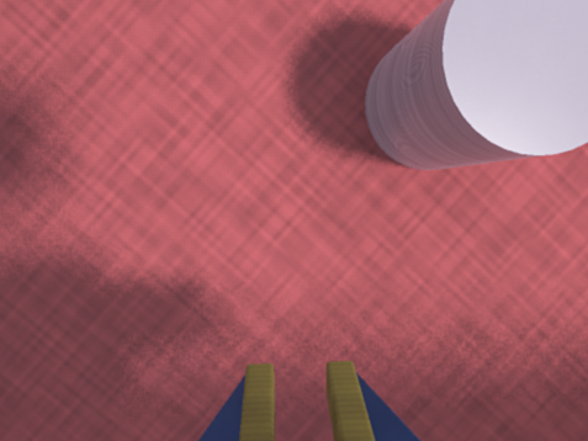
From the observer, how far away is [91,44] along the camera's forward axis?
0.657 feet

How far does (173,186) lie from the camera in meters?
0.205

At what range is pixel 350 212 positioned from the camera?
0.697ft

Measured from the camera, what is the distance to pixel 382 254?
0.703 ft

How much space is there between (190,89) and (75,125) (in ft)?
0.139

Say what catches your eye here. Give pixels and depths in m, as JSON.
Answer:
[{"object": "cylinder", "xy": [510, 63], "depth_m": 0.136}]

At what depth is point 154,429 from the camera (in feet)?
0.682

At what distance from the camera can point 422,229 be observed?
21.5 centimetres

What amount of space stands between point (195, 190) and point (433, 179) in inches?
3.49

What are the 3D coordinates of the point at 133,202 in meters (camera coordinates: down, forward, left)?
(-0.006, 0.204, 0.058)

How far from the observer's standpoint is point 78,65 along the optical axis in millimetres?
200

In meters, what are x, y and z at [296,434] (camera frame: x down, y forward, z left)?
(0.083, 0.214, -0.001)

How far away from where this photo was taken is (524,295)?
221 mm
